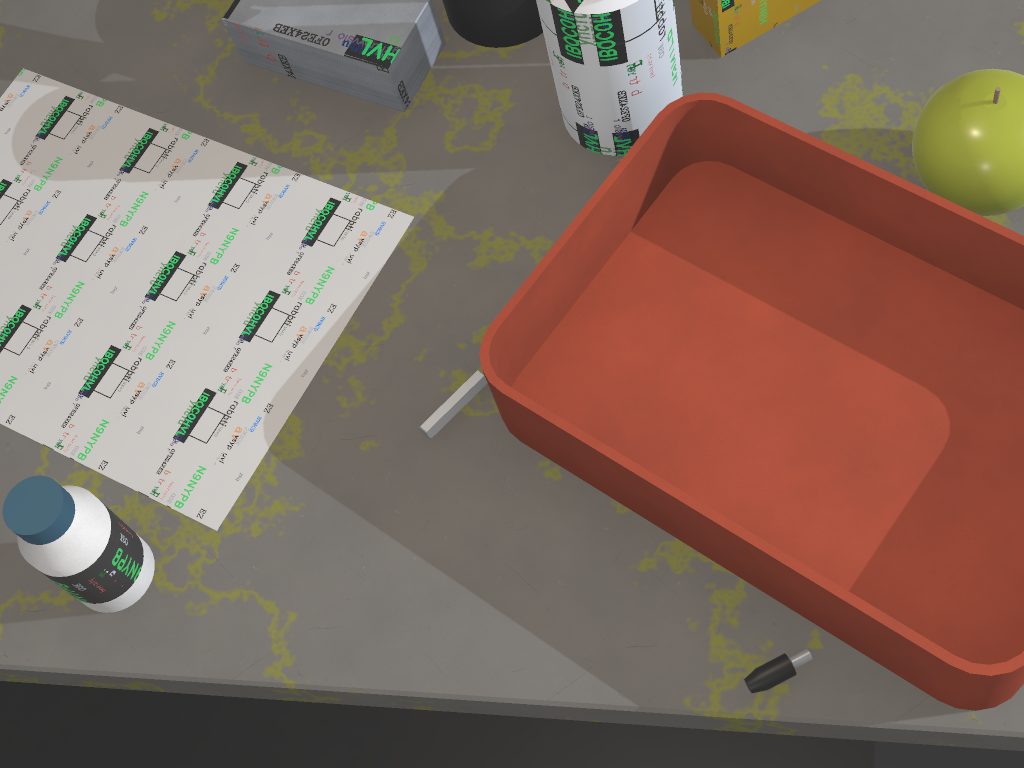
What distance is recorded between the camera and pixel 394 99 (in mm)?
867

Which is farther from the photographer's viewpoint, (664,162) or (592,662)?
(664,162)

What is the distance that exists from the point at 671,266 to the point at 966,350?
0.159 meters

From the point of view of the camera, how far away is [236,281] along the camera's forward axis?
84.2 cm

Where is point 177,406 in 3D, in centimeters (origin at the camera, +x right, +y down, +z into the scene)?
(-18.4, 1.2, 81.1)

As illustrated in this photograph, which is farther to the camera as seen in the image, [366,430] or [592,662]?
[366,430]

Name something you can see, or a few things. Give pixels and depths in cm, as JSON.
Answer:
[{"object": "plug", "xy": [776, 671], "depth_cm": 67.9}]

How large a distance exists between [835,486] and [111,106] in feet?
1.651

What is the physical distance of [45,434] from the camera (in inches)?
32.17

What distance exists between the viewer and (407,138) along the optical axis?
0.867m

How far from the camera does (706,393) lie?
75.7 cm

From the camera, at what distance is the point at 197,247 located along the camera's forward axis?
857 millimetres

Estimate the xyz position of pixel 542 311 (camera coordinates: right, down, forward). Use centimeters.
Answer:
(1.6, -3.8, 76.5)

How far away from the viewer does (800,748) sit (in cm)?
152.3

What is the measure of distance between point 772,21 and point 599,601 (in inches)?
14.12

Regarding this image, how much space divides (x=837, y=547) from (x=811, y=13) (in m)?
0.330

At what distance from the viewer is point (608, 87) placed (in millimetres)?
774

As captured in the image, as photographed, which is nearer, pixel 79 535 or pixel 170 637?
pixel 79 535
